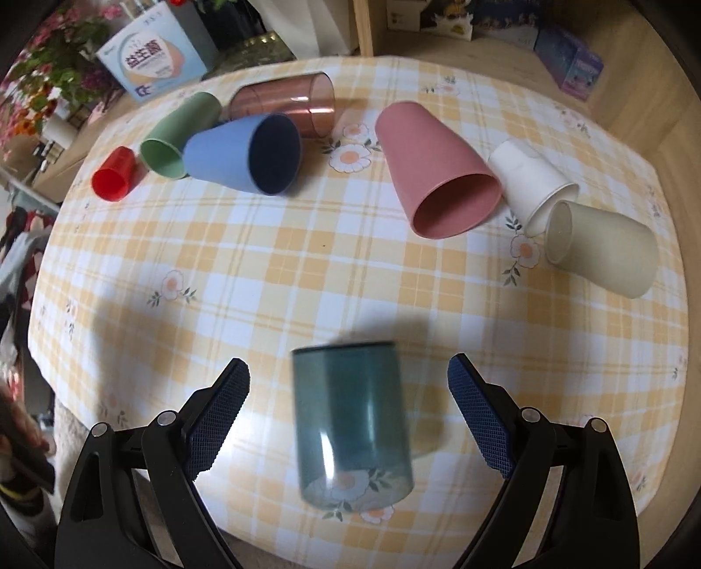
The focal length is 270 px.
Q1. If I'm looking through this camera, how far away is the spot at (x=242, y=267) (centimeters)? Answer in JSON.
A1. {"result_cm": 21.7}

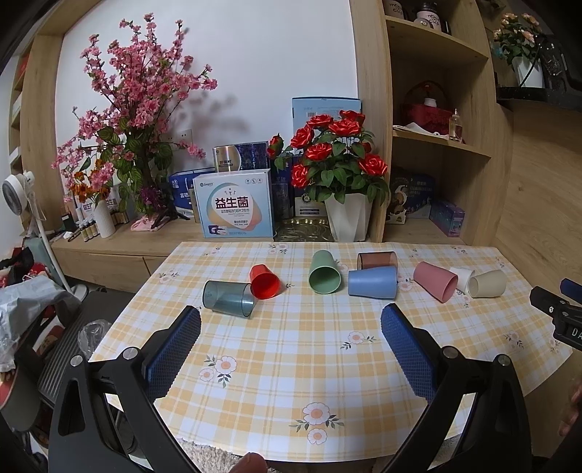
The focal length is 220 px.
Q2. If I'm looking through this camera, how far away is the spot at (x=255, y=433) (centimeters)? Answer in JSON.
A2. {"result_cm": 22.5}

